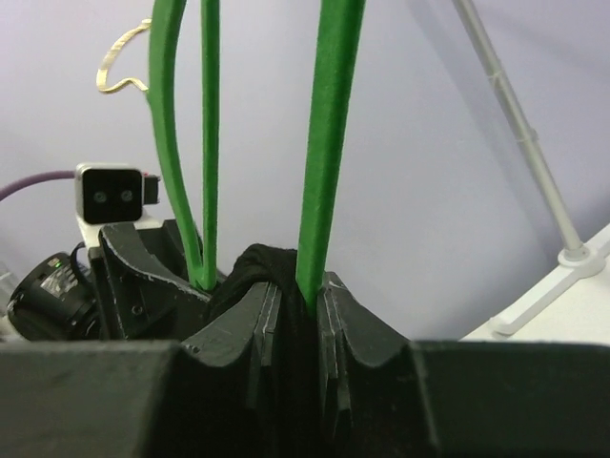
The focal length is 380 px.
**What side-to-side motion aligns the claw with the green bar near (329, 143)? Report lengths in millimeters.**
right by 9 mm

